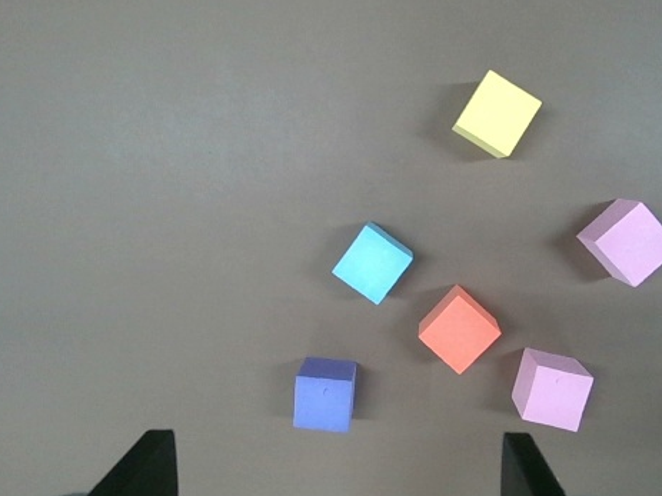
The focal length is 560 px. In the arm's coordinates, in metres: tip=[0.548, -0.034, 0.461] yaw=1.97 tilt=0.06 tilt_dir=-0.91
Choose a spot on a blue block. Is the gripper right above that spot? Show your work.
Blue block: at (376, 259)
Where the gripper would land: (387, 274)
Offset right in the picture ≈ -0.011 m
Offset up in the picture ≈ 0.015 m
Picture right, in the arm's axes = (cos(yaw), sin(yaw)) = (cos(1.97), sin(1.97)) = (-0.389, 0.921)
Picture up, in the arm's axes = (-sin(yaw), cos(yaw)) = (-0.921, -0.389)
Move = offset right × picture right + offset up × picture up = -0.011 × (-0.389, 0.921) + 0.015 × (-0.921, -0.389) = (-0.010, -0.016) m
Target = tip + move = (0.548, -0.034) + (-0.010, -0.016) = (0.538, -0.050) m
Length of the move = √((-0.010)² + (-0.016)²) = 0.019 m
Lined up (within 0.02 m)? 0.019 < 0.02, so yes
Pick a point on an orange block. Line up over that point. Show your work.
Orange block: at (459, 330)
Where the gripper would land: (387, 274)
Offset right in the picture ≈ 0.073 m
Offset up in the picture ≈ -0.060 m
Picture right, in the arm's axes = (cos(yaw), sin(yaw)) = (cos(1.97), sin(1.97)) = (-0.389, 0.921)
Picture up, in the arm's axes = (-sin(yaw), cos(yaw)) = (-0.921, -0.389)
Move = offset right × picture right + offset up × picture up = 0.073 × (-0.389, 0.921) + (-0.060) × (-0.921, -0.389) = (0.027, 0.091) m
Target = tip + move = (0.548, -0.034) + (0.027, 0.091) = (0.575, 0.057) m
Length of the move = √(0.027² + 0.091²) = 0.095 m
Lined up already (within 0.02 m)? 0.095 ≥ 0.02, so no
